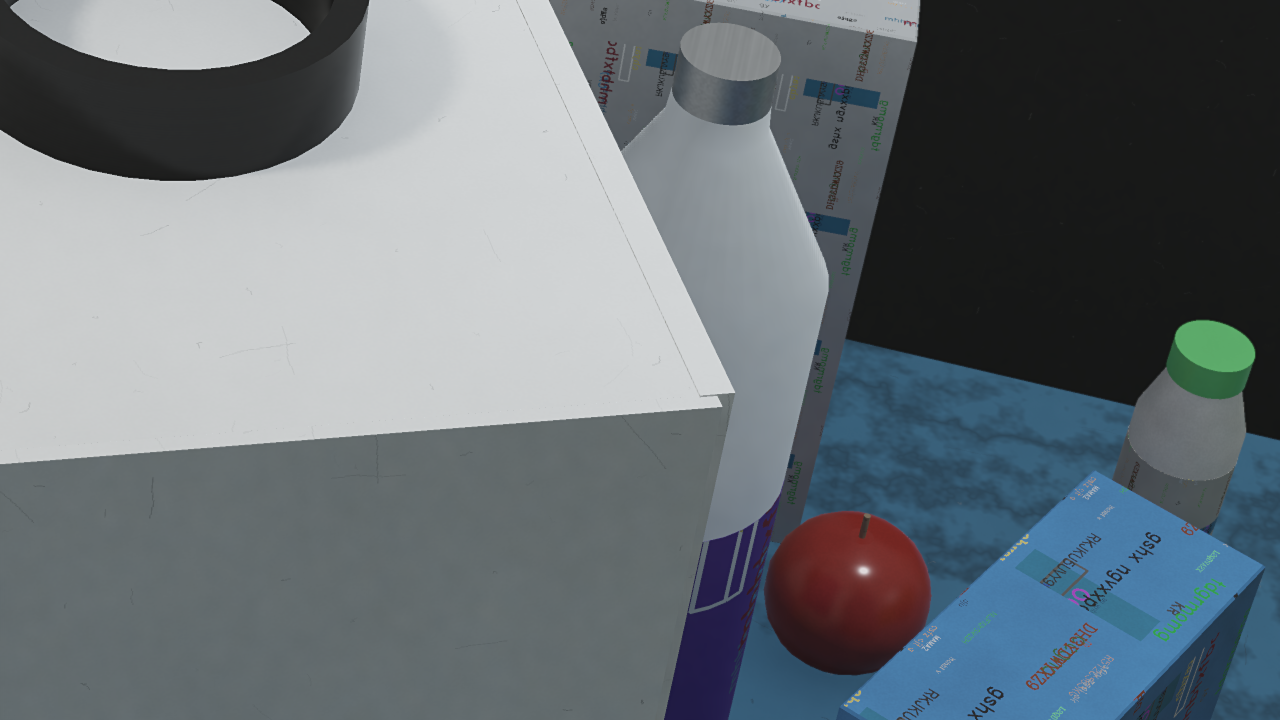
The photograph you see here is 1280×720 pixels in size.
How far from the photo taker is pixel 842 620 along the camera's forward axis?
1214mm

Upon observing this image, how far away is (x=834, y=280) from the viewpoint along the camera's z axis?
122.1 cm

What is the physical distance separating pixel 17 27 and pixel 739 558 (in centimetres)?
41.2

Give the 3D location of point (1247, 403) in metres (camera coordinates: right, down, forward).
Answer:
(0.318, 0.023, 1.773)

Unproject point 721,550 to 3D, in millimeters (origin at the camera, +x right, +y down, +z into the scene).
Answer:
(26, 60, 1068)

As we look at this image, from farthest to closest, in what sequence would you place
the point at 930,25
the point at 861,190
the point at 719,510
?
the point at 930,25, the point at 861,190, the point at 719,510

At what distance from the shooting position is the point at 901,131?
171.0cm

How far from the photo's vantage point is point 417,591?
2.326 feet

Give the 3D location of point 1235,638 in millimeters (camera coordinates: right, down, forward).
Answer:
(186, 87, 1057)

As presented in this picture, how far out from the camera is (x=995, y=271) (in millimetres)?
1751

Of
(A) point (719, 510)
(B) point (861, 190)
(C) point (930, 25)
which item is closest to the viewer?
(A) point (719, 510)

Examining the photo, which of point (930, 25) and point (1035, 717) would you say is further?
point (930, 25)

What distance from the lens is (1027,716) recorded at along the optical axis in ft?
3.196

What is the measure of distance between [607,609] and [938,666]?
10.81 inches

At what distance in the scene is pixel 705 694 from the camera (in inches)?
43.85

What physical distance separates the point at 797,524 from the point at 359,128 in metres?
0.563

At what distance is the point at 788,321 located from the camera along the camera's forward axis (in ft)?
3.347

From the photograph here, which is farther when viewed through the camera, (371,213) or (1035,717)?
(1035,717)

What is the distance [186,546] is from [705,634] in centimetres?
42.8

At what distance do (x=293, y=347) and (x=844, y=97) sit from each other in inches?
19.95

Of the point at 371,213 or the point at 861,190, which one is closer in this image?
the point at 371,213

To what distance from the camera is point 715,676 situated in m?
1.112

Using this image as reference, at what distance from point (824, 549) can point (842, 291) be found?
3.68 inches
